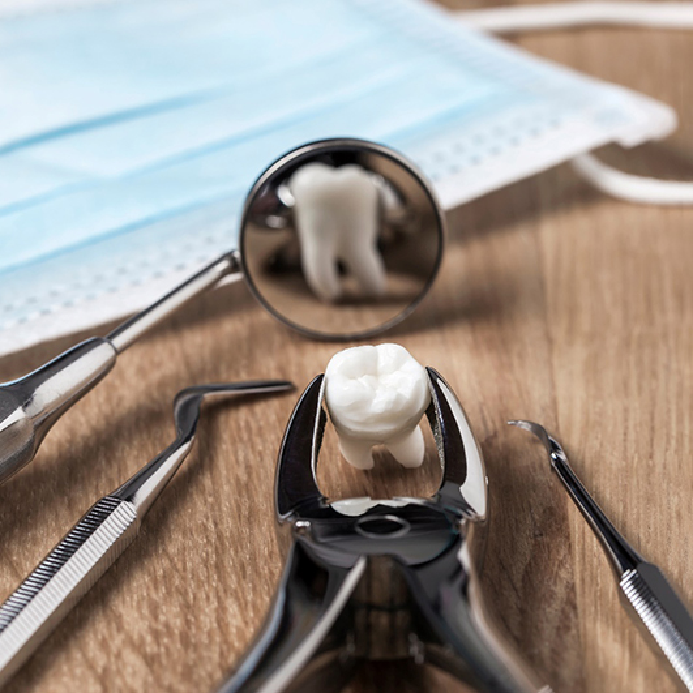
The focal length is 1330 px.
[request] How far does the camera sit from the forceps jaw at pixel (448, 443)? Roughly is fine.
[reply] 13 cm.
[request] How far does the camera sit from the mirror head at pixel (339, 239)? Roughly is fine.
[reply] 16 cm.
[request] How far does the camera sit from the spot at pixel (112, 345)? Roughly is fine.
[reply] 15 cm.
[request] How far does the camera sit from the spot at pixel (307, 362)? Roughly is fine.
[reply] 16 cm.
